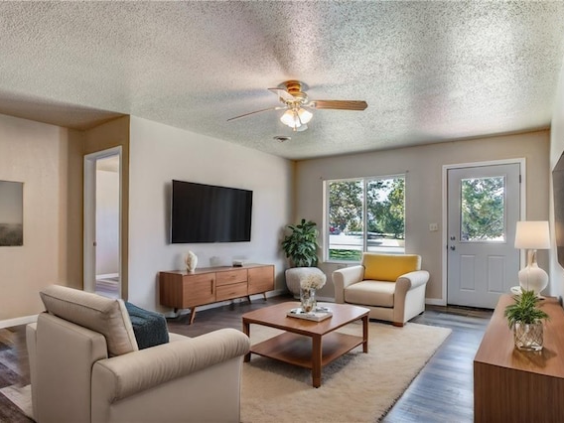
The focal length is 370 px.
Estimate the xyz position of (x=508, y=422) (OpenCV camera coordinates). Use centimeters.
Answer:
(101, 94, 164)

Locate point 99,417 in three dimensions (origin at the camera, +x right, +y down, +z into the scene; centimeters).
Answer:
(-75, 85, 152)

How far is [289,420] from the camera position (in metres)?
2.20

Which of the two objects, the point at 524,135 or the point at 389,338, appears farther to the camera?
the point at 524,135

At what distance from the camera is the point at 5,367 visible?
2998 millimetres

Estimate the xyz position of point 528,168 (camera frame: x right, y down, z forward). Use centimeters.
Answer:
(327, -57, 487)

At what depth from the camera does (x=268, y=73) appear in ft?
10.0

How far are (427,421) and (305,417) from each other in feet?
2.39

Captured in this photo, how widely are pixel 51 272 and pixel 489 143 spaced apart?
6097mm

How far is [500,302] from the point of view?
327cm

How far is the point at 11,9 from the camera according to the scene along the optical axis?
2194mm

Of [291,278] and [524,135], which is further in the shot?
[291,278]

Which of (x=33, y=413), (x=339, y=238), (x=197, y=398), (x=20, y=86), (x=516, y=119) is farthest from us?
(x=339, y=238)

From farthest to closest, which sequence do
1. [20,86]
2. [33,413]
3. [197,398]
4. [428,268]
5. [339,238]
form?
[339,238]
[428,268]
[20,86]
[33,413]
[197,398]

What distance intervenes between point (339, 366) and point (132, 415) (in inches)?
73.9

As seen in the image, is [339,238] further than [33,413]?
Yes

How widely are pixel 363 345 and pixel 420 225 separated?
284cm

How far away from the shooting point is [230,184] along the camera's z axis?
5606 mm

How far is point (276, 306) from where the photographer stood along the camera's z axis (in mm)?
3563

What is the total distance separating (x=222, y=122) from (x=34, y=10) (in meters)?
2.44

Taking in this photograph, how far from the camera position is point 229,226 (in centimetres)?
550

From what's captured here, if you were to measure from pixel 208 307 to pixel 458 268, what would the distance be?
3.64 meters

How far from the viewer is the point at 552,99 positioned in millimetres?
3636
